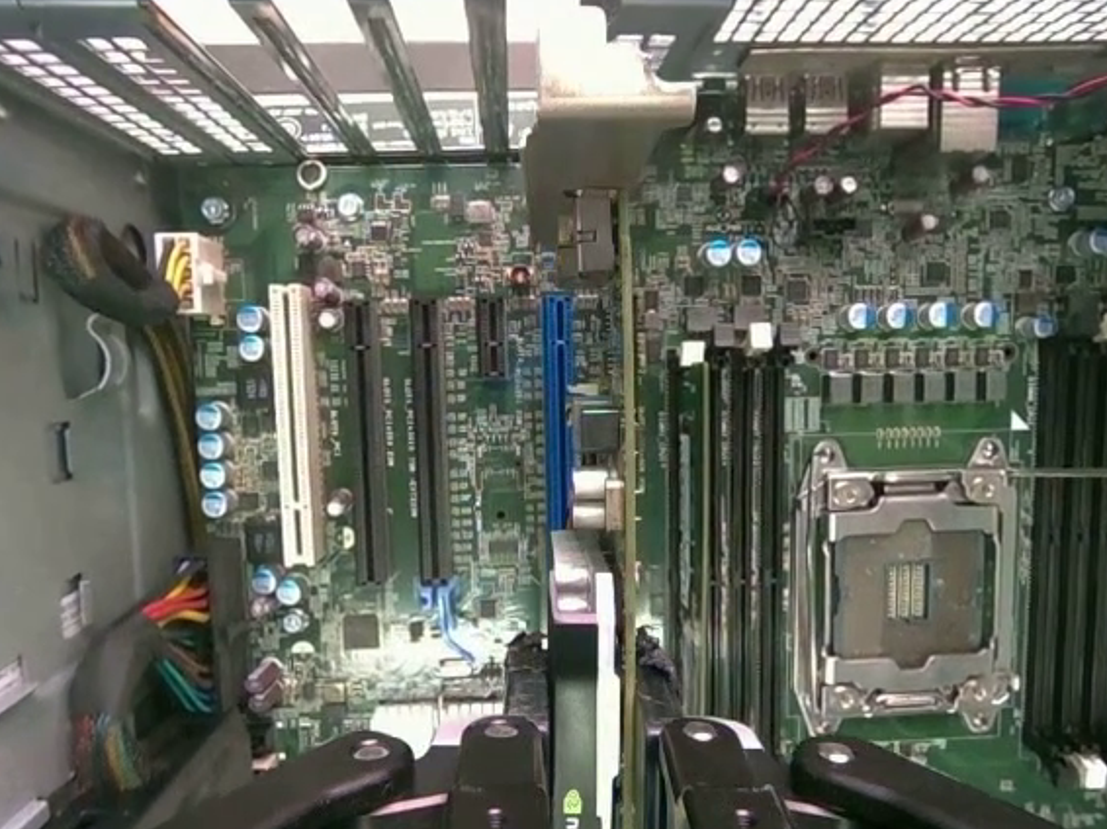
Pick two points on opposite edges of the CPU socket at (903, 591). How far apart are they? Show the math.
True span ≈ 8.4 cm
Opposite edges: (902, 469), (905, 713)
Apparent span = √((905 - 902)² + (713 - 469)²) = 244 px
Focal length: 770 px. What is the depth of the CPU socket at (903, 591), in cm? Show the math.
Distance from the camera = focal length · true span / apparent span = 770 · 8.4 / 244 = 26.5 cm
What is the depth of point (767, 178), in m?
0.242
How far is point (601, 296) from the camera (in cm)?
24.4
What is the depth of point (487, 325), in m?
0.235
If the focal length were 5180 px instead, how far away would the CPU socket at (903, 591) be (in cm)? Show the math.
Distance from the camera = focal length · true span / apparent span = 5180 · 8.4 / 244 = 178.3 cm
